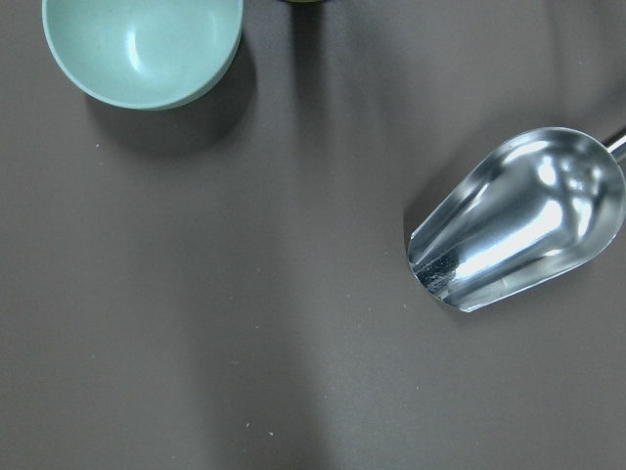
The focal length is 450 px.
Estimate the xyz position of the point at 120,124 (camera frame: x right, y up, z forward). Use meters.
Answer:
(-0.150, 0.084, 0.350)

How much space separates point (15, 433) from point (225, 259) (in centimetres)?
21.7

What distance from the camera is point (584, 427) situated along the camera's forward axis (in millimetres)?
337

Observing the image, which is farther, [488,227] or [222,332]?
[222,332]

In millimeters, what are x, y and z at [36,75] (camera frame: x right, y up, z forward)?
(-217, 123, 352)

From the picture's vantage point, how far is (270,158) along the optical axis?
1.132 feet

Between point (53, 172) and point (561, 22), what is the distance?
40.3cm

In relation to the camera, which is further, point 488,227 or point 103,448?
point 103,448

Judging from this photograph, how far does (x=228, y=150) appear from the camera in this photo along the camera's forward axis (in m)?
0.346

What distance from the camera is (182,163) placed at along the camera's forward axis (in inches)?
13.70

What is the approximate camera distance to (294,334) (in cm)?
34.5

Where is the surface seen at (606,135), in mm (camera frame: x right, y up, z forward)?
(218, 73, 336)

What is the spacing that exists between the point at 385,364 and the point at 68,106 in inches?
12.42

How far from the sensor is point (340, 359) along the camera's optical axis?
1.129 feet

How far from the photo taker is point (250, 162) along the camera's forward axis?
1.134 feet

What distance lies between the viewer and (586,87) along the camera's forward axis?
33.5cm

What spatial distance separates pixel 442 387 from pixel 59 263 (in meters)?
0.310

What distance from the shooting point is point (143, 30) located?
337mm

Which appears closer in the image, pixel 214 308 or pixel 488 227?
pixel 488 227

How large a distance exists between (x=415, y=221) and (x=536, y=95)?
0.130 metres

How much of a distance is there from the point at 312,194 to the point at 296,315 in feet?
0.306
